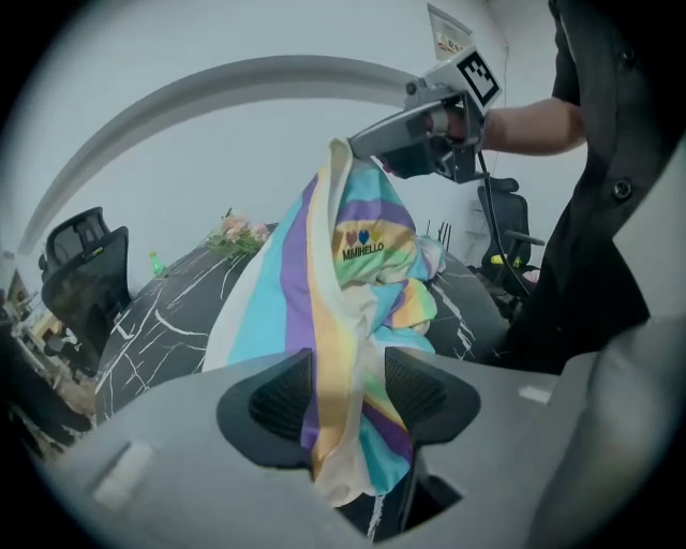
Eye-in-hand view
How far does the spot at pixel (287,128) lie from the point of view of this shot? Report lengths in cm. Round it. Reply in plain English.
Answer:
The camera is separated from the spot at pixel (287,128) by 63 centimeters.
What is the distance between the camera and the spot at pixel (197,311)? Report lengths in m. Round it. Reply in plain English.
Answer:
Along the camera's viewing axis, the spot at pixel (197,311) is 0.21 meters out.
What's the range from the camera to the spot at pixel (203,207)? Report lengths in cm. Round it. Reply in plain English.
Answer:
The spot at pixel (203,207) lies at roughly 68 centimeters from the camera.
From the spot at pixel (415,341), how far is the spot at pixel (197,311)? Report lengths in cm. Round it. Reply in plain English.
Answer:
Taking depth into account, the spot at pixel (415,341) and the spot at pixel (197,311) are 32 centimeters apart.
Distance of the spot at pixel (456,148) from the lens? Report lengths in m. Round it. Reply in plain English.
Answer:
The distance from the camera to the spot at pixel (456,148) is 0.13 meters.
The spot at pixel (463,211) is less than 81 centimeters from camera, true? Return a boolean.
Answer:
false
